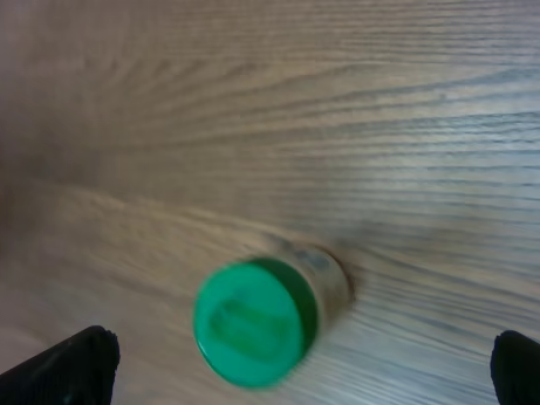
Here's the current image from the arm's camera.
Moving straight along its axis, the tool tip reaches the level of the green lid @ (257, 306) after 8.2 cm.
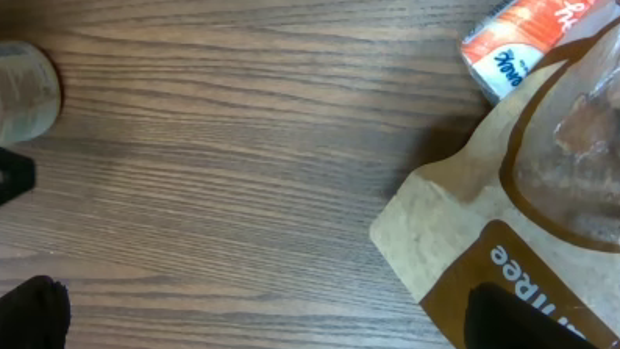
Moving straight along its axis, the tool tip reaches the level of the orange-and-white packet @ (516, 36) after 14.5 cm.
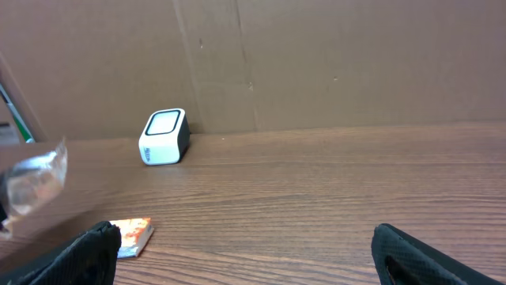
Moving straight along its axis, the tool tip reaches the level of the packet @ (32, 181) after 17.2 cm.
